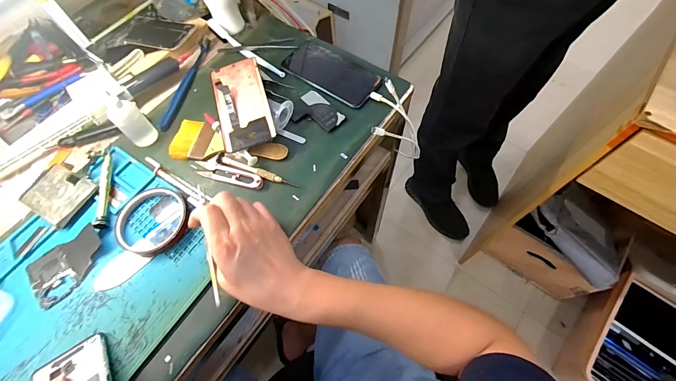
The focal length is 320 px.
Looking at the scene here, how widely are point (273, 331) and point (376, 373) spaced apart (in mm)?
578

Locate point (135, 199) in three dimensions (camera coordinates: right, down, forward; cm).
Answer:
(-25.8, 1.2, 40.7)

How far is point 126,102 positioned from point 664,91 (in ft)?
2.38

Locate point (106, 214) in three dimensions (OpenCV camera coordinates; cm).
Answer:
(-28.6, 2.9, 39.4)

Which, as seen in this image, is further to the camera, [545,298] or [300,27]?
[545,298]

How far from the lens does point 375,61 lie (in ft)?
4.12

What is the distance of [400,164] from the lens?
4.157ft

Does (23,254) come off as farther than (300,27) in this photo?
No

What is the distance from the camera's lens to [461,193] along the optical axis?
3.990 ft

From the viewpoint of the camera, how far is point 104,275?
1.204 feet

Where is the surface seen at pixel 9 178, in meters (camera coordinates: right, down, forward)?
(-0.452, -0.016, 0.438)

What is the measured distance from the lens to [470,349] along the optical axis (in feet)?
1.03

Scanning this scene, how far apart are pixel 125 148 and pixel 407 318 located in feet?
1.45

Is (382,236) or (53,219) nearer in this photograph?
(53,219)

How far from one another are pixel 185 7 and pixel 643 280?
1.29 m

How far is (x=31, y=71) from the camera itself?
0.48 m

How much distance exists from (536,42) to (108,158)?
0.73 metres

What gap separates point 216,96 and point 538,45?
579 millimetres

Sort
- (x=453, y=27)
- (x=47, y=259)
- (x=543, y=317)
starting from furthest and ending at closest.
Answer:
(x=543, y=317)
(x=453, y=27)
(x=47, y=259)

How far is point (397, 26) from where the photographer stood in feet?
3.66

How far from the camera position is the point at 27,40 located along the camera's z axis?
1.591 feet

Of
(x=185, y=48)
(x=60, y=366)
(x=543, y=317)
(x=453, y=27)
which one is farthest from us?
(x=543, y=317)

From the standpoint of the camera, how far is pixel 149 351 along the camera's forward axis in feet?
1.10
